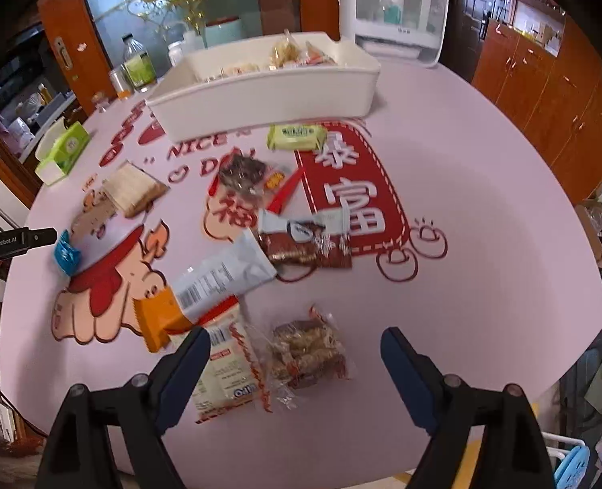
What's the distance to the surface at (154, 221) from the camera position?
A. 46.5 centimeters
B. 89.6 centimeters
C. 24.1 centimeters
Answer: C.
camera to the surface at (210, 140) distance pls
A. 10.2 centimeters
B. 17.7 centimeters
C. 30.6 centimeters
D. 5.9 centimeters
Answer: C.
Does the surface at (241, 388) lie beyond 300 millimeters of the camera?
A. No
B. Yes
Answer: A.
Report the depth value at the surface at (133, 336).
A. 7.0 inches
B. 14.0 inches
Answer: A.
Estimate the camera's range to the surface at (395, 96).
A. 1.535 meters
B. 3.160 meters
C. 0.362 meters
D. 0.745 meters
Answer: C.
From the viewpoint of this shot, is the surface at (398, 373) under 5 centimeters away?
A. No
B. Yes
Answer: A.
